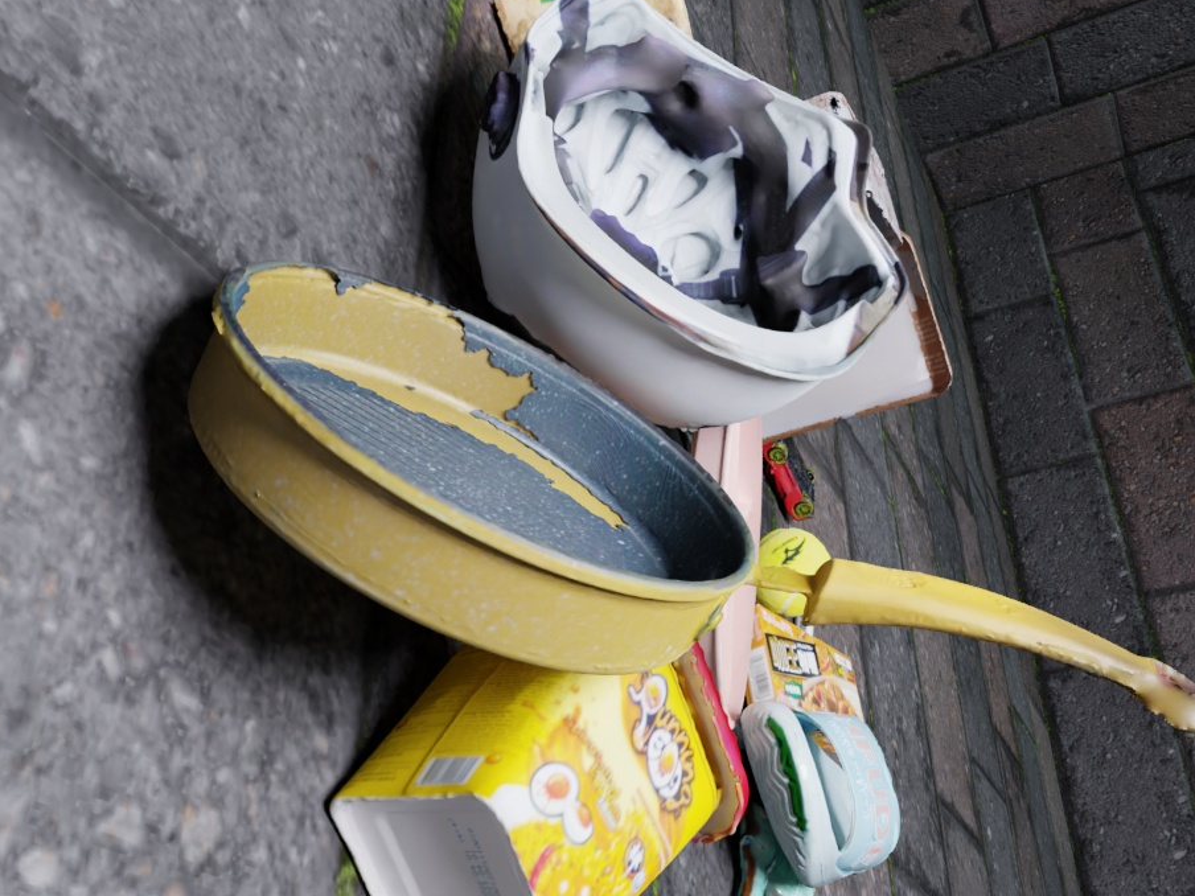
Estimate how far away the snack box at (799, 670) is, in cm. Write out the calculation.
Edge pixels: (747, 689), (858, 690)
True span ≈ 8.1 cm
Span in pixels = √((858 - 747)² + (690 - 689)²) = 111 px
Focal length ≈ 1210 px
Depth = focal length × true span / span in pixels = 1210 × 8.1 / 111 = 88.3 cm
